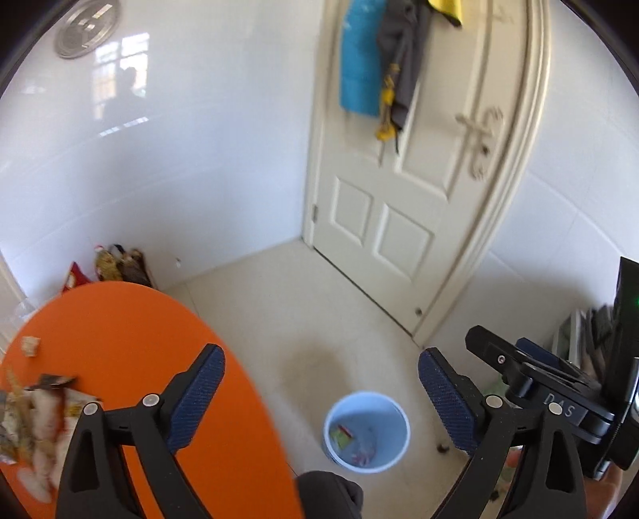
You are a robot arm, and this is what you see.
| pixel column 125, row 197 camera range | 85.1 cm |
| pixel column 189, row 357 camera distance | 34.5 cm |
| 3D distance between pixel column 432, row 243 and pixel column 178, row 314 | 99.1 cm |
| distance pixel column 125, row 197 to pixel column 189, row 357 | 96.9 cm |
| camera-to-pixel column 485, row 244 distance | 80.3 cm |
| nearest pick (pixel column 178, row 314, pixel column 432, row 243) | pixel column 178, row 314 |
